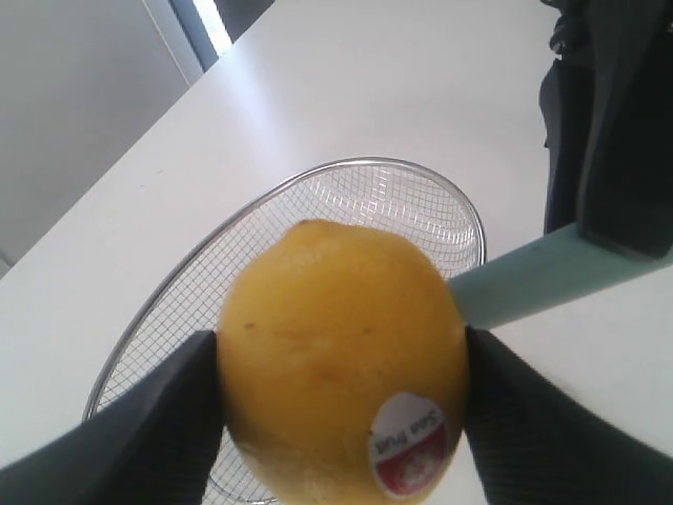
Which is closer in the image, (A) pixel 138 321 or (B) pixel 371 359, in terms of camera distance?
(B) pixel 371 359

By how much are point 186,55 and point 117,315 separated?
2.805 feet

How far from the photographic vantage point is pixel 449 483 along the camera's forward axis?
0.307 m

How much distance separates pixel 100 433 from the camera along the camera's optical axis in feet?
0.249

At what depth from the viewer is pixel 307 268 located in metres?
0.103

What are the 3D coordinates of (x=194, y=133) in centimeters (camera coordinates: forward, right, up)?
(62.2, -16.9, 11.6)

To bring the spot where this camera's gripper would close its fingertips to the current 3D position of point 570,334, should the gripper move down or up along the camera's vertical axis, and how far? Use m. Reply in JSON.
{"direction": "down", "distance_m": 0.037}

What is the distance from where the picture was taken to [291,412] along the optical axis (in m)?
0.094

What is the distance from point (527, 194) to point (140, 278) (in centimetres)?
35.0

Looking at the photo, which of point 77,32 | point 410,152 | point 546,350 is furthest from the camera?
point 77,32

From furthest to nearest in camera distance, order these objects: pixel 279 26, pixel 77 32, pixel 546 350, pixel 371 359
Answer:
1. pixel 77 32
2. pixel 279 26
3. pixel 546 350
4. pixel 371 359

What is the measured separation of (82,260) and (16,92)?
0.491 m

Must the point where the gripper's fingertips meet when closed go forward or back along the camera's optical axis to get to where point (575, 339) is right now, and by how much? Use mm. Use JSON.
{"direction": "forward", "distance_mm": 224}

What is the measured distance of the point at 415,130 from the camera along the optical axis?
525 millimetres

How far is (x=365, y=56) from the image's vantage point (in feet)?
2.128

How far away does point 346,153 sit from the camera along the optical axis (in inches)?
20.82

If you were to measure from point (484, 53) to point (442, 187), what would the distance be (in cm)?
28.3

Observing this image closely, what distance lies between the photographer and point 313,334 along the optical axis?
0.095 metres

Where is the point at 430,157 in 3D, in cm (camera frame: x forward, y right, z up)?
(49.3, 9.1, 6.9)

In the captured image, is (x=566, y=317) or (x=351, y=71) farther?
(x=351, y=71)

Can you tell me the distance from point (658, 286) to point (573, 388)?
3.79 inches

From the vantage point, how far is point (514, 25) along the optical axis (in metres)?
0.608

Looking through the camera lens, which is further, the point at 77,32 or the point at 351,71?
the point at 77,32

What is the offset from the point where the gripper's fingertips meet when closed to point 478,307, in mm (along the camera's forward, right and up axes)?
(18, 36, 11)

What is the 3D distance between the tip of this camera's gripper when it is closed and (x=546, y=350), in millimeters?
267

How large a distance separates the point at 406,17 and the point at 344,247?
2.152 feet

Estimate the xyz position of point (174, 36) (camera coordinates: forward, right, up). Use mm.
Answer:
(1121, -346, 415)
